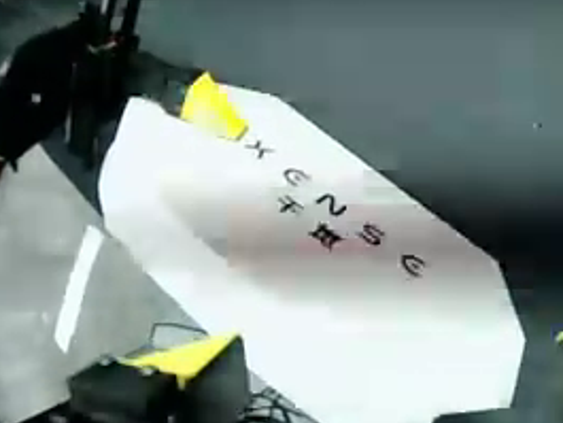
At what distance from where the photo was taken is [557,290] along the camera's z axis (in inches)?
10.87

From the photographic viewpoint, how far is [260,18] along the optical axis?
0.360 meters

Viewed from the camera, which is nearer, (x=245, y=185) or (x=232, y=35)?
(x=245, y=185)

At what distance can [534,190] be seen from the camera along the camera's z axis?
28.1 centimetres

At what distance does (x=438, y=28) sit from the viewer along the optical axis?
0.304 m

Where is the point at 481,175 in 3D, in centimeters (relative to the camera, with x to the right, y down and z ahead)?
(14.3, -2.5, 29.6)

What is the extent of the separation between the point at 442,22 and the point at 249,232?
22.2cm

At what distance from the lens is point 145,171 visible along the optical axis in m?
0.226

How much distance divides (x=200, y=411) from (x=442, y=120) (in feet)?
0.914

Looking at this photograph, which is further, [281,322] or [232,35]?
[232,35]

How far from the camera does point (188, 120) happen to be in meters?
0.256

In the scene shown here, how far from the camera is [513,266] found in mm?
289

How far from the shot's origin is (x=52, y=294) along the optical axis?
61.57 inches

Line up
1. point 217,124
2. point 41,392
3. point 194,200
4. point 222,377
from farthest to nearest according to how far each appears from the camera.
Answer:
point 41,392
point 217,124
point 194,200
point 222,377

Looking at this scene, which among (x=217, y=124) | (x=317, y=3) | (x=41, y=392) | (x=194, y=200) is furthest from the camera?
(x=41, y=392)

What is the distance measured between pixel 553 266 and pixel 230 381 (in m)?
0.269

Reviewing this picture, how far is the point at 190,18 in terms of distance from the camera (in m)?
0.388

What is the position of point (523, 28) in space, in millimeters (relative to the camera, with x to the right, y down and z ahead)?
(178, -138, 278)

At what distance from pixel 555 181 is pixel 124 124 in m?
0.290

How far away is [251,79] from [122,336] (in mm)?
1286

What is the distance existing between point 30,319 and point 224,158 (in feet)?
5.977

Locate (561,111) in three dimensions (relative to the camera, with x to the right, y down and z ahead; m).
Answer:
(0.201, -0.072, 0.271)

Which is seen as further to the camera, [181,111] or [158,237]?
[181,111]
